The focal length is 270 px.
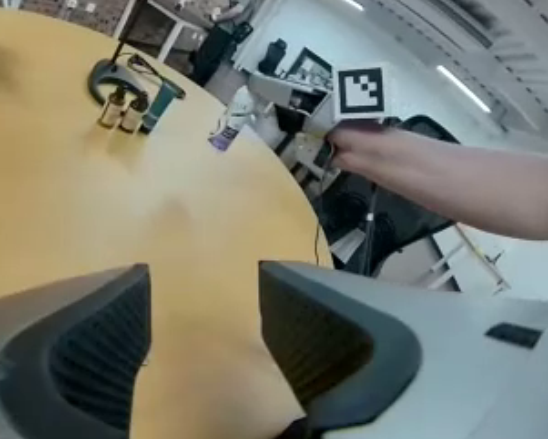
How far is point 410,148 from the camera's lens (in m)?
0.326

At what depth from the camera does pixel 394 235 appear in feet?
4.077

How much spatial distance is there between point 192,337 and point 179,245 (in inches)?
4.78

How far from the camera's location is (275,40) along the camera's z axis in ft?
15.842

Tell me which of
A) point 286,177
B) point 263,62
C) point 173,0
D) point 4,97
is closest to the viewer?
point 4,97

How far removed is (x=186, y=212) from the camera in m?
0.410

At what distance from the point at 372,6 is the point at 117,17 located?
15.089 feet

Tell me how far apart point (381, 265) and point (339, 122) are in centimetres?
115.0

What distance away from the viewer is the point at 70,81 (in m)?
0.378

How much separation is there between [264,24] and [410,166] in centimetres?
579.6

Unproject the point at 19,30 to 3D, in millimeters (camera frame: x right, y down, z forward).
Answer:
(-552, -381, 330)

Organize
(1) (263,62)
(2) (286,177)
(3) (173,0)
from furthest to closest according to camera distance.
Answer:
(1) (263,62) > (3) (173,0) > (2) (286,177)

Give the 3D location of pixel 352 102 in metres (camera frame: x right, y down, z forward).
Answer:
(0.097, -0.129, 0.308)

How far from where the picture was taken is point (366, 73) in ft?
0.961

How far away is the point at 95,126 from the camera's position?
14.48 inches

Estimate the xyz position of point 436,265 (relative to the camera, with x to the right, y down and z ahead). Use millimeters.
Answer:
(2466, 796, 4322)

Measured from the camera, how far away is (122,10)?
6.756ft

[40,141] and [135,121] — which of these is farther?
[135,121]

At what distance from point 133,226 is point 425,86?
5.873 meters

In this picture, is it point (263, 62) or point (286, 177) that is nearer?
point (286, 177)

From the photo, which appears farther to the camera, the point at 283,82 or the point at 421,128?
the point at 421,128

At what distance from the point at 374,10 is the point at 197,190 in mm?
5692

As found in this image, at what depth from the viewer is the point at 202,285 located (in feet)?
1.147
